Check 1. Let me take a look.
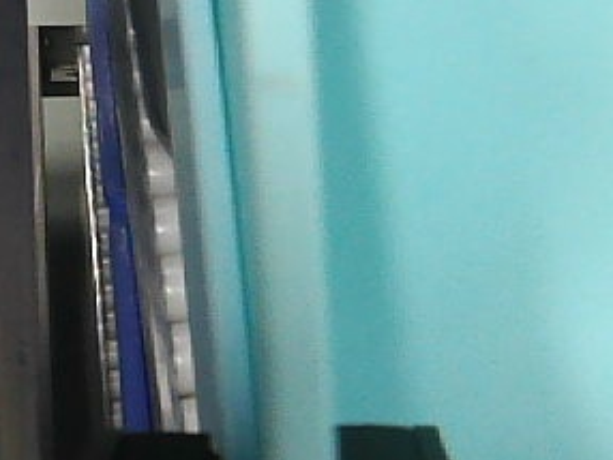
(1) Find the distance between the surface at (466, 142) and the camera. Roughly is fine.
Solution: 8 in
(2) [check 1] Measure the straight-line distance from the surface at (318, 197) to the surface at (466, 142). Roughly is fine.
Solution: 4 in
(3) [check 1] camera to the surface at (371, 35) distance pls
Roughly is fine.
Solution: 8 in
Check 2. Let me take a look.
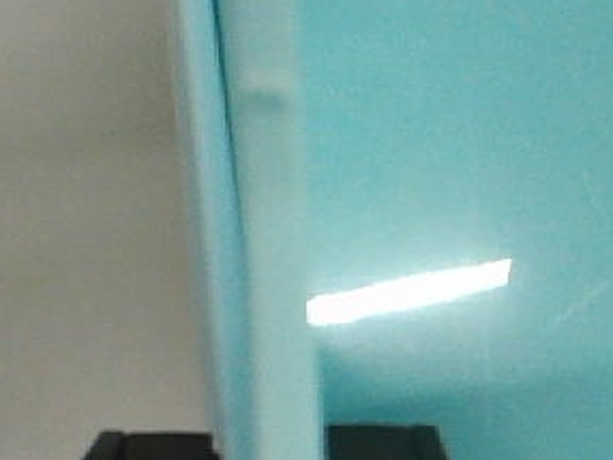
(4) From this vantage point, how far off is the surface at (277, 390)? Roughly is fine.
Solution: 3 in
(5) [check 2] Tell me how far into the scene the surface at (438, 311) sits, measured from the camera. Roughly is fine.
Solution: 7 in
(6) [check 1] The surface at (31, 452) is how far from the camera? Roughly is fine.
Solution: 14 in
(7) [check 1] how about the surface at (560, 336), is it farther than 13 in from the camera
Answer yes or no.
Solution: No
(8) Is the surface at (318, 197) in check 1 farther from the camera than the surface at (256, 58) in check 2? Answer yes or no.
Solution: No
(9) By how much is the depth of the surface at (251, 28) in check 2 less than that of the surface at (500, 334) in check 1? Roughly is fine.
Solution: 4 in
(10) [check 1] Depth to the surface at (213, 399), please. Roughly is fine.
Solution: 4 in
